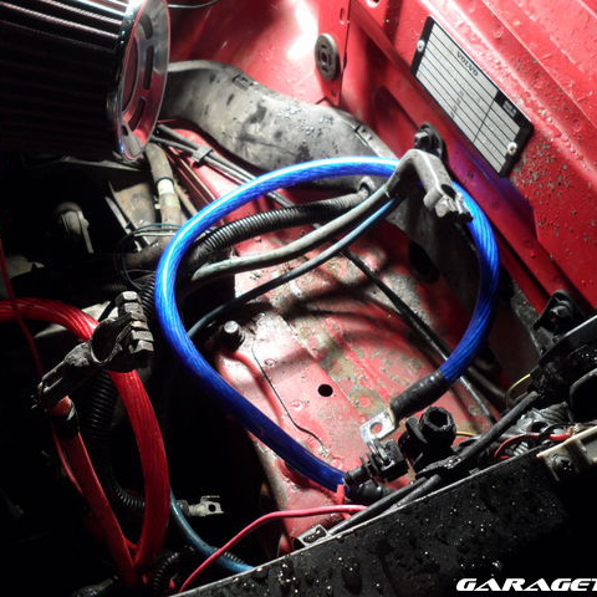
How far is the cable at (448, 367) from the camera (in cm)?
50.3
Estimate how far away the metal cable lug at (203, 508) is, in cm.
69.0
